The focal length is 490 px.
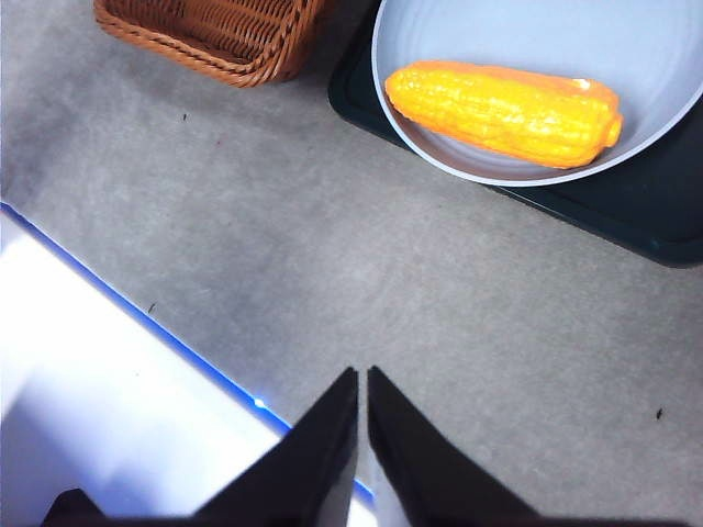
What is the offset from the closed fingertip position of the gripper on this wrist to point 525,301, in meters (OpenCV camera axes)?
(0.096, -0.006, 0.169)

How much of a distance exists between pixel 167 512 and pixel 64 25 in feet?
1.534

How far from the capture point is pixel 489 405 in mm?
288

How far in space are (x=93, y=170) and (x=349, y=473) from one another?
0.435 metres

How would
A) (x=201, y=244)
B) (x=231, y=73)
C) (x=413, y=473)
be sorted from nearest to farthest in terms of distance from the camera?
(x=413, y=473)
(x=231, y=73)
(x=201, y=244)

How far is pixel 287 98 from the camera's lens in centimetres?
38.1

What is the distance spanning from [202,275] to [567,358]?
261mm

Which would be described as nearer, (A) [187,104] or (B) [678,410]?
(B) [678,410]

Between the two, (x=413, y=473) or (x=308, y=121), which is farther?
(x=308, y=121)

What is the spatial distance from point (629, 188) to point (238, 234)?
262 millimetres

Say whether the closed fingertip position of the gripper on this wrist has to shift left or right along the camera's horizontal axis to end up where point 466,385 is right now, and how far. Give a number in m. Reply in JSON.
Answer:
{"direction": "right", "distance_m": 0.062}

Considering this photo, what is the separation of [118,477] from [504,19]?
1.384 ft

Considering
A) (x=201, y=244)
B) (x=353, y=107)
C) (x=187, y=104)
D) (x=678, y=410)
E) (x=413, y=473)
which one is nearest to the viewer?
(x=413, y=473)

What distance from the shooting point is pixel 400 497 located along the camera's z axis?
0.075m

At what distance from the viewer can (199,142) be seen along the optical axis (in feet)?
1.329

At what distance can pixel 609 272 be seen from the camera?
278mm

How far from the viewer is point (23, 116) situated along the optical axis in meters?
0.494

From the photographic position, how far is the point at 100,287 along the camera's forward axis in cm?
41.4

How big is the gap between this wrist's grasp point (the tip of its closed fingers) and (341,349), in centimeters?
20.7

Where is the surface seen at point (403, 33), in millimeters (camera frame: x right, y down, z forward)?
(29, -154, 335)

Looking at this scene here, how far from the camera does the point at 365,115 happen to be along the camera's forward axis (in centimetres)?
34.8

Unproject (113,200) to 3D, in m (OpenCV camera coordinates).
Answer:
(-0.212, -0.053, 0.428)

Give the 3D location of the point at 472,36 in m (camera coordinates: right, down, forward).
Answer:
(0.075, -0.149, 0.330)

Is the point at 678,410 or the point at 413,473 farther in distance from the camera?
the point at 678,410

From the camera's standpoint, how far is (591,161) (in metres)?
0.276

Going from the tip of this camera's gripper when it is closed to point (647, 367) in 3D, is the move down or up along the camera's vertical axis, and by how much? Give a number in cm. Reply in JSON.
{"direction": "down", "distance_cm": 2.6}

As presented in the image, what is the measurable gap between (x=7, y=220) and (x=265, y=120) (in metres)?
0.283
